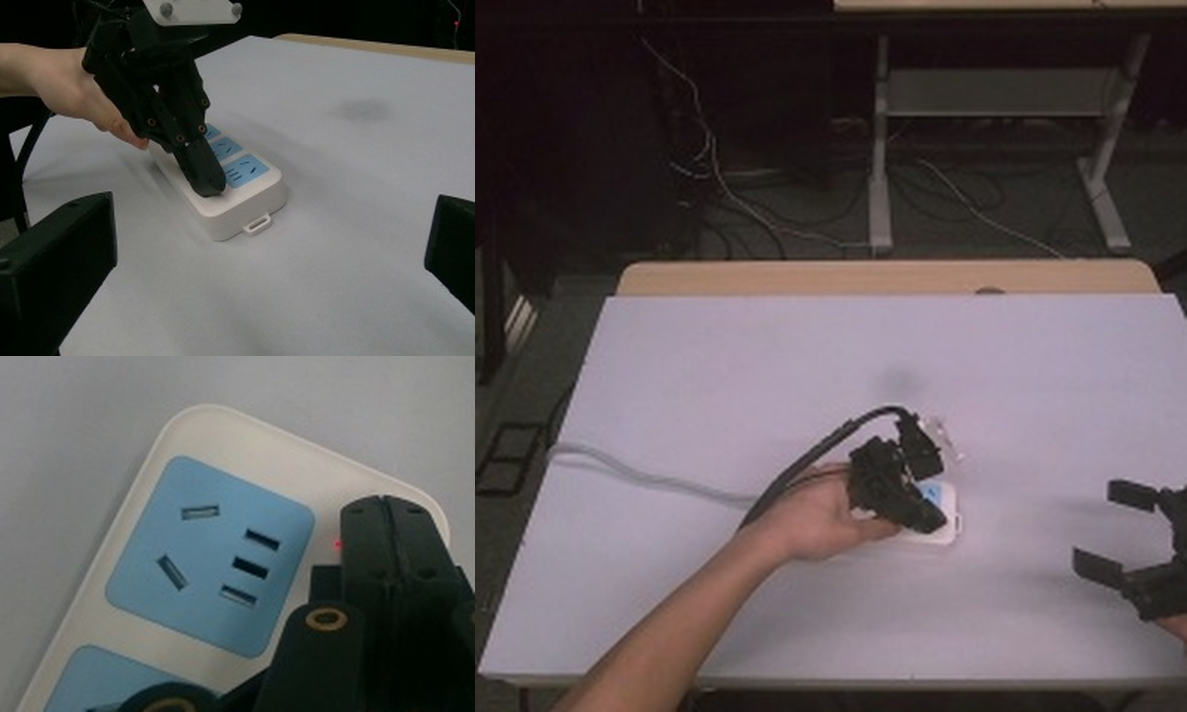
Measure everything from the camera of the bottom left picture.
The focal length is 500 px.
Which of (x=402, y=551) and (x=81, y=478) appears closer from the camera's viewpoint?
(x=402, y=551)

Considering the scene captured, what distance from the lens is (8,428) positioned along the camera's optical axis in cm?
14.4

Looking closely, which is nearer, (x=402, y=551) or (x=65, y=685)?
(x=402, y=551)

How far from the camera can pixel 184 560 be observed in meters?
0.11

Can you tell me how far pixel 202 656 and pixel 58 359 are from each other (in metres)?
0.09

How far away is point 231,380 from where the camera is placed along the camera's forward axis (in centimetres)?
14.5

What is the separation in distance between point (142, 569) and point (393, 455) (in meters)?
0.08

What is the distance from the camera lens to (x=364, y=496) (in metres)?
0.11

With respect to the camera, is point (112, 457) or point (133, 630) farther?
point (112, 457)

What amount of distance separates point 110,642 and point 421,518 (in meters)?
0.07

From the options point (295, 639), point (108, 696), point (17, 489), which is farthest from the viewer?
point (17, 489)

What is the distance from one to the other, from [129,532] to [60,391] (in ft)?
0.19

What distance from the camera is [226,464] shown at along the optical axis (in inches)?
4.36

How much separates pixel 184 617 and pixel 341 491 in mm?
43

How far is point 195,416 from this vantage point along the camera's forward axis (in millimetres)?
113

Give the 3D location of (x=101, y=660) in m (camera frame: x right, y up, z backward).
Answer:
(-0.025, -0.024, -0.104)

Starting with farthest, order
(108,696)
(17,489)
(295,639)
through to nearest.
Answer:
1. (17,489)
2. (108,696)
3. (295,639)

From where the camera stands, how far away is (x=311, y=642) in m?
0.07

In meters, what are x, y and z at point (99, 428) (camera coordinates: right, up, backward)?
(-0.037, 0.029, -0.143)

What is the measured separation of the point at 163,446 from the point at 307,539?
0.122ft

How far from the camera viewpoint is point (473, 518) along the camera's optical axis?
5.38 inches

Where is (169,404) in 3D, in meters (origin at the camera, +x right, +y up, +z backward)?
(-0.018, 0.036, -0.144)

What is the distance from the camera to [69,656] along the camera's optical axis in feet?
0.34
